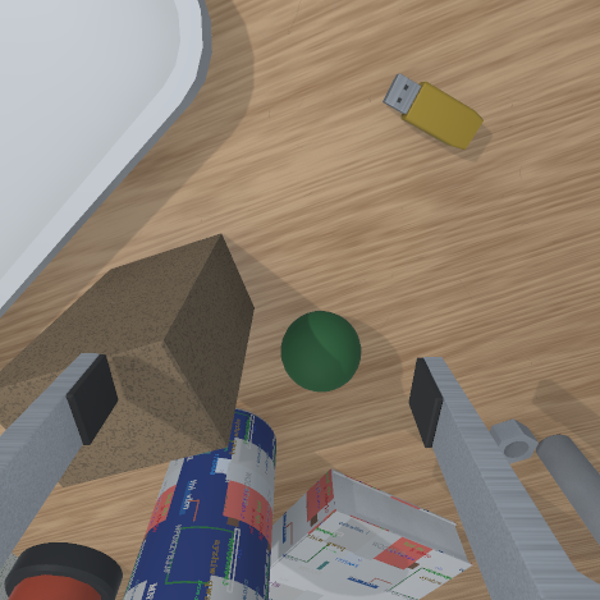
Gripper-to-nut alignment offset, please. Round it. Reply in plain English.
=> Go 0.15 m right and 0.13 m down.
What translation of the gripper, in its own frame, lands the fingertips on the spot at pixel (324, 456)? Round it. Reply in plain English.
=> Shift 0.03 m right, 0.16 m down and 0.11 m forward.
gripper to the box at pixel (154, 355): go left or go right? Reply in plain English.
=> Left, judging by the image.
